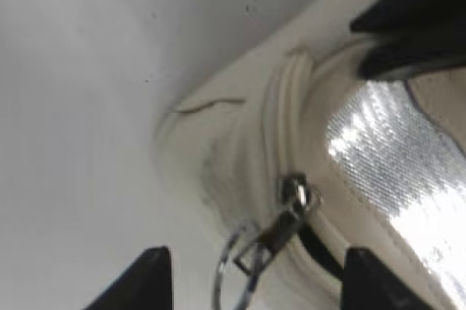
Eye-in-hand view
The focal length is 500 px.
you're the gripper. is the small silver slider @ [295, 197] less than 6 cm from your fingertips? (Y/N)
Y
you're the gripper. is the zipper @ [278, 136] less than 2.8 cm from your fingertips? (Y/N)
N
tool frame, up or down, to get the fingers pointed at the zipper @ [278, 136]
up
